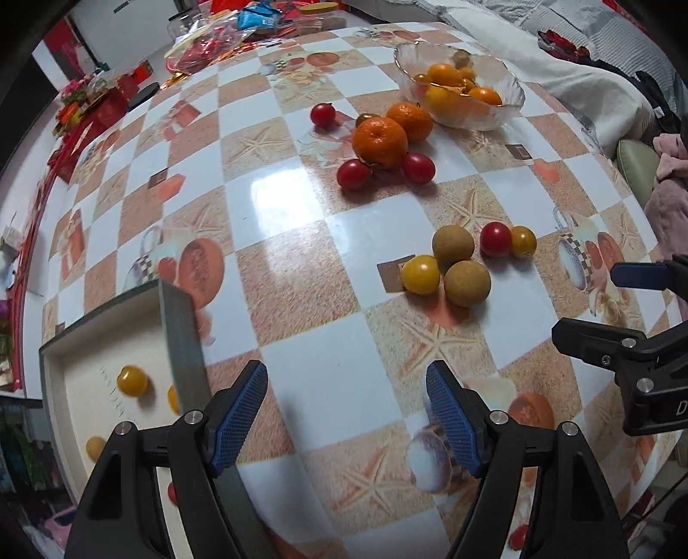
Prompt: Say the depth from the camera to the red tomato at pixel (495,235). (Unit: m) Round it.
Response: 0.14 m

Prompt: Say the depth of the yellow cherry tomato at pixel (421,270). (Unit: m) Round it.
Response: 0.14 m

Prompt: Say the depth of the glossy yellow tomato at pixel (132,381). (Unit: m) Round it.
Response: 0.12 m

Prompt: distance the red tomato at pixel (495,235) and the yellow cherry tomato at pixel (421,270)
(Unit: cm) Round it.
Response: 5 cm

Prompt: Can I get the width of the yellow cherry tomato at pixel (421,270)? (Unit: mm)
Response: 21 mm

